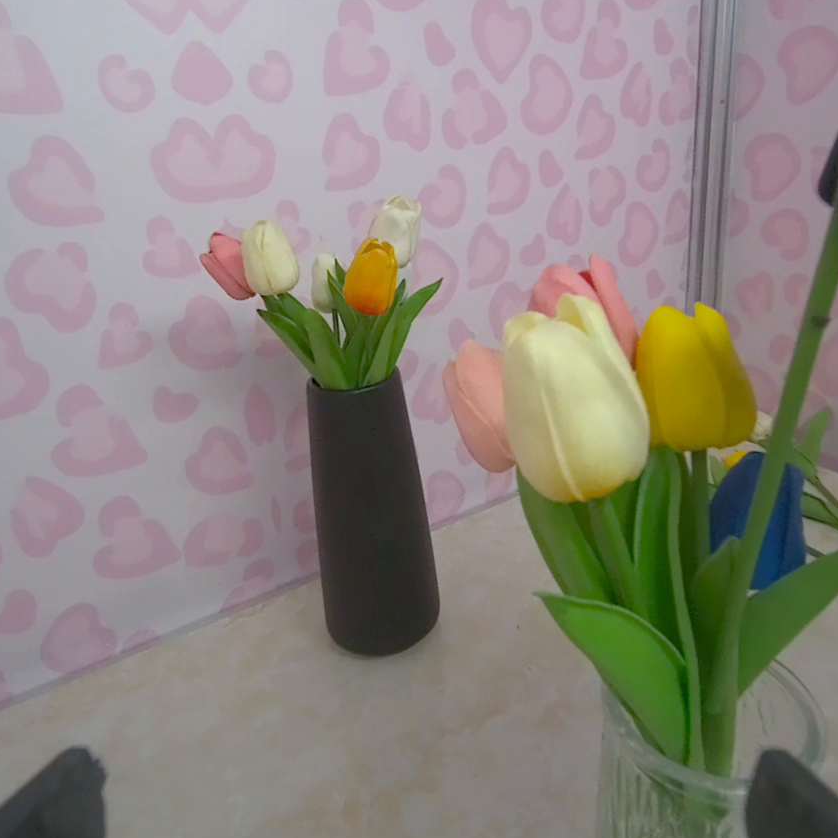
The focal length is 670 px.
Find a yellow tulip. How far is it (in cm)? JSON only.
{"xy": [692, 376], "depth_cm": 20.0}
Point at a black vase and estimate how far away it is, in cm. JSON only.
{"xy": [372, 514], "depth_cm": 50.3}
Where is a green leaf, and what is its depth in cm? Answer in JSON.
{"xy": [638, 664], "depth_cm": 17.9}
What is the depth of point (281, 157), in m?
0.58
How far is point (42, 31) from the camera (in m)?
0.48
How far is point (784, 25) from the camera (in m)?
0.74
